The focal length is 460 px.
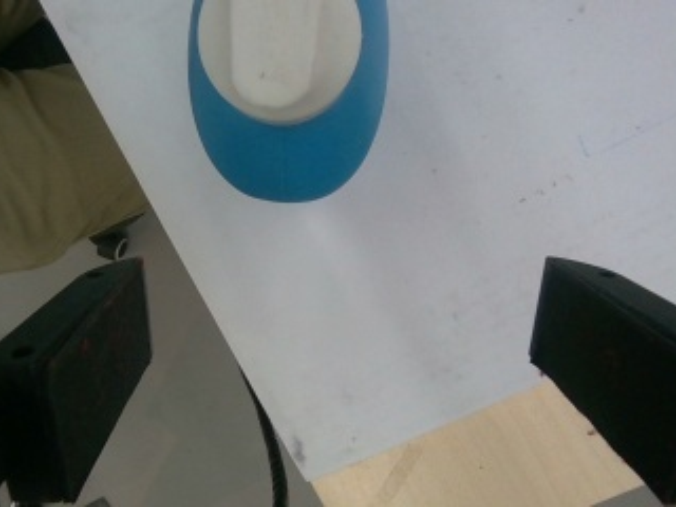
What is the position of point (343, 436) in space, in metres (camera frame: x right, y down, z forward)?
(0.003, 0.124, 0.314)

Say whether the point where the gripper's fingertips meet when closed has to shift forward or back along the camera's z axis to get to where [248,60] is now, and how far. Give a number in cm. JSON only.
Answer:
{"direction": "back", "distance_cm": 3.0}

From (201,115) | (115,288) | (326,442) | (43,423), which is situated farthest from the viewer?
(326,442)

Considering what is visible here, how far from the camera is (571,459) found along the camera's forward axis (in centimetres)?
32.4

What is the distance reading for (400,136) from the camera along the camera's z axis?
0.926 feet

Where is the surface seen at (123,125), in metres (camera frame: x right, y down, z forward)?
(-0.132, -0.079, 0.271)

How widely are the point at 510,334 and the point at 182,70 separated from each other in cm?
26.4

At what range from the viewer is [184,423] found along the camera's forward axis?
1.075 metres

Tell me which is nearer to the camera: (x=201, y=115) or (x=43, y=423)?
(x=43, y=423)

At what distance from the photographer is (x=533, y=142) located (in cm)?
28.8

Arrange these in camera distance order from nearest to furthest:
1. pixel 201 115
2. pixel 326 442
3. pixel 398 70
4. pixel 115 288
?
pixel 115 288 < pixel 201 115 < pixel 398 70 < pixel 326 442

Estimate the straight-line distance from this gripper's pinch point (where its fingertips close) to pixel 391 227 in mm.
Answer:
184

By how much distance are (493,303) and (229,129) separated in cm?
23.7

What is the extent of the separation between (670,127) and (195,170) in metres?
0.287

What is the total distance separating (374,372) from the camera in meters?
0.307

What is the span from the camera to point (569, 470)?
1.065 feet

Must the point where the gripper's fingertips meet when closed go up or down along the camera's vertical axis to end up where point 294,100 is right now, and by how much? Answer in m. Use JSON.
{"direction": "up", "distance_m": 0.035}

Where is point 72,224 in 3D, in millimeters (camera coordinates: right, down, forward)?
(-240, -26, 394)

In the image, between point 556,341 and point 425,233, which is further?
point 425,233

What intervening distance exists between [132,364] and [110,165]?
1.178 ft

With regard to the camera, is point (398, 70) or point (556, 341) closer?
point (556, 341)

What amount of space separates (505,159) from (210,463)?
1074mm

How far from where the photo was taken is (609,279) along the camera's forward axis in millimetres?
88

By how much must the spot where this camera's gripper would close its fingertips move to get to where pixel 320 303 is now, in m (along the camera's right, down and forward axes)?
(-0.011, 0.026, 0.185)

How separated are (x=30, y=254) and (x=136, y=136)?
205 millimetres

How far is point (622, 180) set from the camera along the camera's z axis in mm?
294

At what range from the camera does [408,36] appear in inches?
10.74
